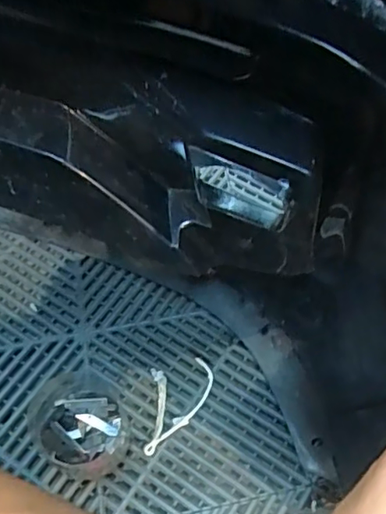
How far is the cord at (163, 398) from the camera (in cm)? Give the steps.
Edges: (201, 358), (146, 455)
Real size ≈ 11.5 cm
Size in pixels = √((201 − 146)² + (455 − 358)²) = 112 px
Focal length ≈ 540 px
Depth = focal length × real size / size in pixels = 540 × 11.5 / 112 = 55.4 cm
